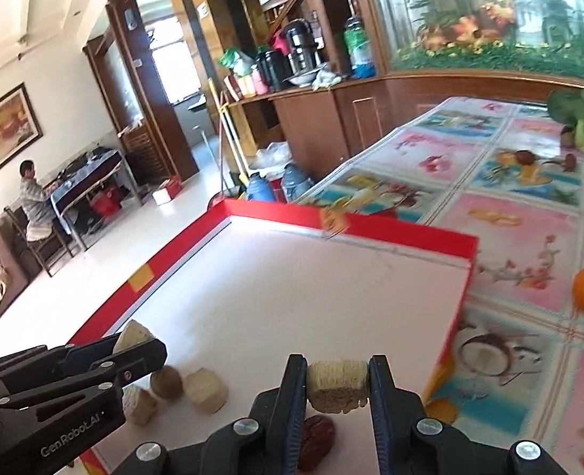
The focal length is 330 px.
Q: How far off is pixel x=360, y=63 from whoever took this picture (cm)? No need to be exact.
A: Around 131 cm
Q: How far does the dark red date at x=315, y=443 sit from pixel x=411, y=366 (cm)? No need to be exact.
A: Around 7 cm
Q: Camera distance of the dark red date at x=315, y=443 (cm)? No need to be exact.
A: Around 13 cm
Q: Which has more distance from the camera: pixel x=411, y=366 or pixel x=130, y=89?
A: Pixel x=130, y=89
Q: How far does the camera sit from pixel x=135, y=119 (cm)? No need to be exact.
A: Around 361 cm
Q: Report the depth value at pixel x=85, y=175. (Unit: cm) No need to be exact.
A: Around 297 cm
